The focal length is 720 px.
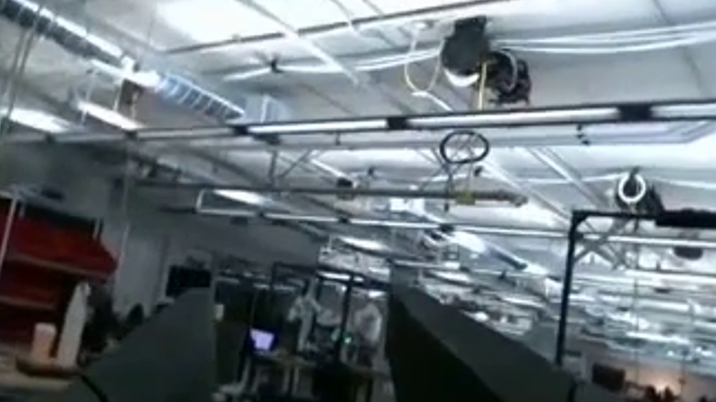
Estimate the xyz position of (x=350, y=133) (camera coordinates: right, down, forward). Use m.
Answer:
(-0.080, -0.496, 5.322)

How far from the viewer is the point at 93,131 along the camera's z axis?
5.175 m

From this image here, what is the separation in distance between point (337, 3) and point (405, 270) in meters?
2.423

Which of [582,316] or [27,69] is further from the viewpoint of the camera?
[27,69]

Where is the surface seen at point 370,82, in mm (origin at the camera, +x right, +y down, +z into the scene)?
(62, -835, 5130)

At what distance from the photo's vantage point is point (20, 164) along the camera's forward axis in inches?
190.15

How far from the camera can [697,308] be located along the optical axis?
3.772m

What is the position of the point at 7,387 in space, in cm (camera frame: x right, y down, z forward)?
(-116.7, 62.7, 222.5)

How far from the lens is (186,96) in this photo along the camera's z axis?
513.3cm

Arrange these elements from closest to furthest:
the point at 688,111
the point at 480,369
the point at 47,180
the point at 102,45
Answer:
the point at 480,369 → the point at 688,111 → the point at 102,45 → the point at 47,180

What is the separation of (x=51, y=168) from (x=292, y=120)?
1.820 m

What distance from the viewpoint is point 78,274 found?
4684 millimetres

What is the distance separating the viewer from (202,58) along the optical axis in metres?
4.989

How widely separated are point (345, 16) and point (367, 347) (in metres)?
2.671

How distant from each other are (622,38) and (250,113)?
249.4cm

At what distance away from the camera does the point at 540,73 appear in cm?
455.3

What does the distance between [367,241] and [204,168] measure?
1416 mm

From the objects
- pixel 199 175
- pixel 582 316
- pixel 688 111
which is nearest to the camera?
pixel 688 111

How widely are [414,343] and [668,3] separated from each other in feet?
14.055

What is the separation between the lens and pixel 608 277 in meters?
3.788

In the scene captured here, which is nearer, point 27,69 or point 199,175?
point 27,69

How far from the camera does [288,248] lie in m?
5.691

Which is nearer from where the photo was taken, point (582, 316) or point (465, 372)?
point (465, 372)
